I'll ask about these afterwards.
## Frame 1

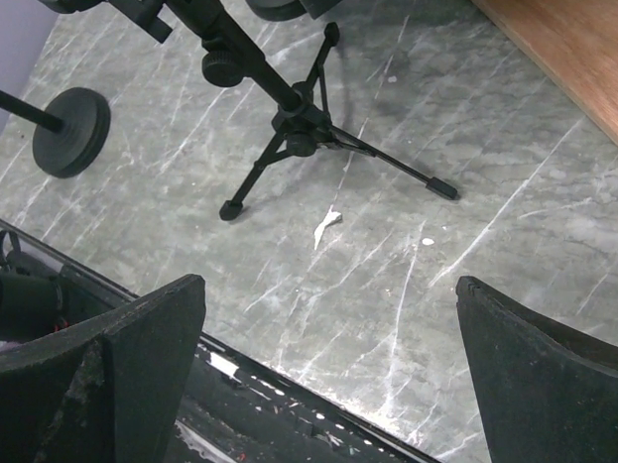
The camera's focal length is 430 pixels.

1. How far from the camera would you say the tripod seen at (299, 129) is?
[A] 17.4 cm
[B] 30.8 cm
B
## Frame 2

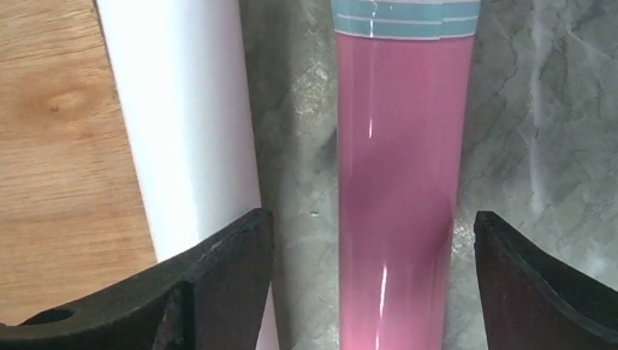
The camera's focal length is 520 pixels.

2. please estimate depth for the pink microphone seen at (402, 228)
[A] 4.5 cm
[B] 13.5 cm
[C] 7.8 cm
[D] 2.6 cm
B
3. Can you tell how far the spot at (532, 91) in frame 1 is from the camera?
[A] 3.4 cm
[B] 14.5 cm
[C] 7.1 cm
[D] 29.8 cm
D
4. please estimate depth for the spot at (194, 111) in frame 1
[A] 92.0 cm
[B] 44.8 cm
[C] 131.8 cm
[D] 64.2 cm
B
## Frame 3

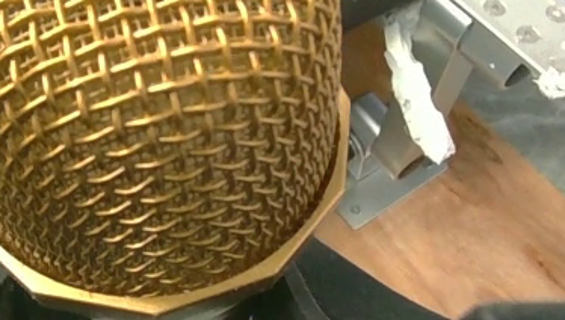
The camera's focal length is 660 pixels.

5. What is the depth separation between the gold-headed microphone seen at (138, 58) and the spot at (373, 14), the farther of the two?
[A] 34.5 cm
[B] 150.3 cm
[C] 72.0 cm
A
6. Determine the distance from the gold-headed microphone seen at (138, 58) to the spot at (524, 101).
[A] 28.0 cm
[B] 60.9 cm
B
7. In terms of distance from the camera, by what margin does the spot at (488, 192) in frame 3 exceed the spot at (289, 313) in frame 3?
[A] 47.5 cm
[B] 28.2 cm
A
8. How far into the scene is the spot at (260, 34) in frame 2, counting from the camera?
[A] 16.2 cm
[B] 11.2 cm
A
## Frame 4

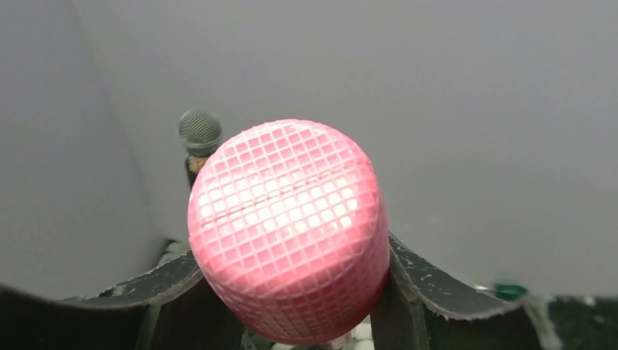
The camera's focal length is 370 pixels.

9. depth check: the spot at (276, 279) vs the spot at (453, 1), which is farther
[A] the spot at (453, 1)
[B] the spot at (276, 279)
A
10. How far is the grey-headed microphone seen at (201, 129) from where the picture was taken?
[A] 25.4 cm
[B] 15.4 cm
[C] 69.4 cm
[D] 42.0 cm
D
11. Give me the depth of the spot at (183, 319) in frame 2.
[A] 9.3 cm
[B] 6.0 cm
A
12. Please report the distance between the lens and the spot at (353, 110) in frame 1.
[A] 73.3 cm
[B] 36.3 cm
B
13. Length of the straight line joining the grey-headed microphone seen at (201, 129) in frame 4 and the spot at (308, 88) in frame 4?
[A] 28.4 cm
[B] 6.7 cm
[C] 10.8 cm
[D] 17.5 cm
D
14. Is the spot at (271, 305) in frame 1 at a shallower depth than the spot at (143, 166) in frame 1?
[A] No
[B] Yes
B
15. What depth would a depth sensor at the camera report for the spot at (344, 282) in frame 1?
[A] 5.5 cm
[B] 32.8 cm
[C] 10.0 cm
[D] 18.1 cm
B
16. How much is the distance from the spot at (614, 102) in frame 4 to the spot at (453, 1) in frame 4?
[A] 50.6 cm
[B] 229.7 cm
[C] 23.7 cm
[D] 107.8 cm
C
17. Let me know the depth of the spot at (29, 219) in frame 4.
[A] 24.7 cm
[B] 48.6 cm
B
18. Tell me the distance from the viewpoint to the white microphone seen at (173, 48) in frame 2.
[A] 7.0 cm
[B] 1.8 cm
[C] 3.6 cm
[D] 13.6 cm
D
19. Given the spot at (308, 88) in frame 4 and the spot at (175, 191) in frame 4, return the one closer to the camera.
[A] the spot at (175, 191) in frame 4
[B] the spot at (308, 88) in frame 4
B
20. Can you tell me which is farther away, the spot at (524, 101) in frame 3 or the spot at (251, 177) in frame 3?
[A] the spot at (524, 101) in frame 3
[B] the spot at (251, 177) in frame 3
A
